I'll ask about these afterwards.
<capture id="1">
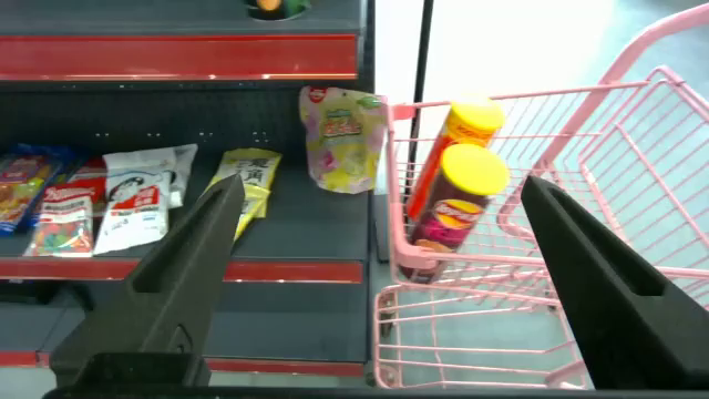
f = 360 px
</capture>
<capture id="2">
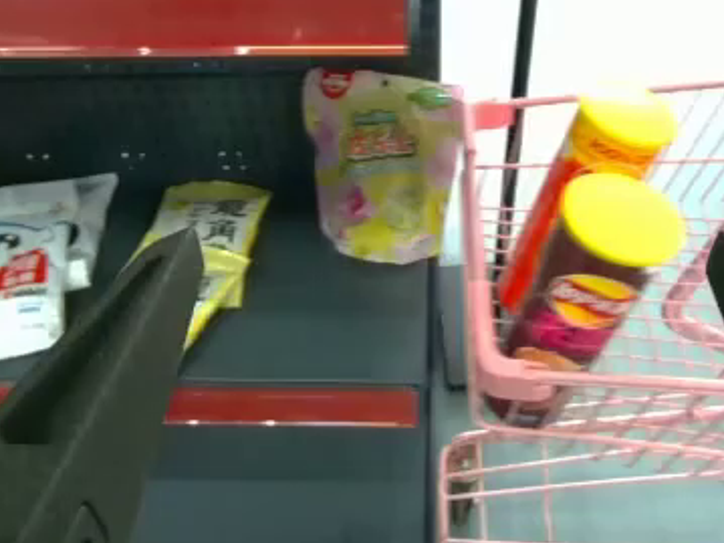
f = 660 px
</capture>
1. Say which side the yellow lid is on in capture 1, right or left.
Right
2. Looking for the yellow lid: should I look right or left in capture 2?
Right
